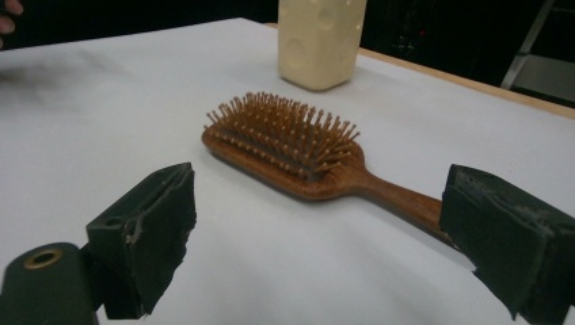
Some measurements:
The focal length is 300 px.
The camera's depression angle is 37 deg.
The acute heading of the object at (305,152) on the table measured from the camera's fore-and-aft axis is 58 deg.
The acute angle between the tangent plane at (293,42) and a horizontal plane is 90 deg.
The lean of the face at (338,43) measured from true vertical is 1 deg.
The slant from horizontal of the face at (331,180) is 14 deg.
